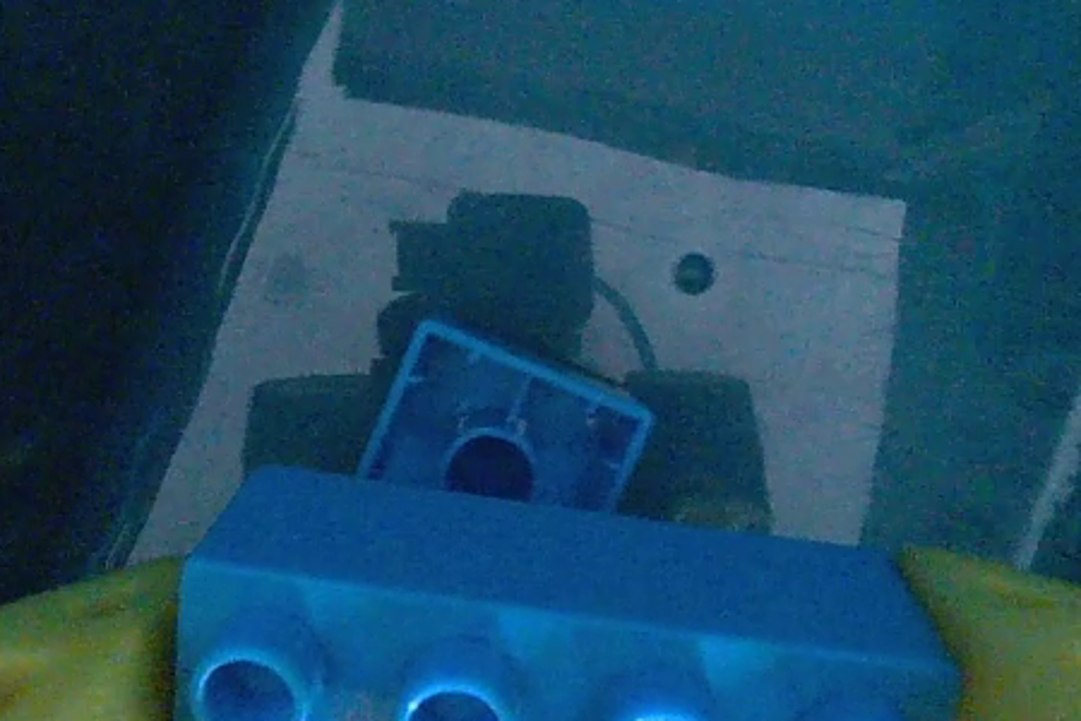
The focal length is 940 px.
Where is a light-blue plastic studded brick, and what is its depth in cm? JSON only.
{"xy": [397, 652], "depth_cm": 7.6}
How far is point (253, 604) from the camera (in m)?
0.07
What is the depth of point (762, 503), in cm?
14.3
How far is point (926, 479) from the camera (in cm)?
14.4
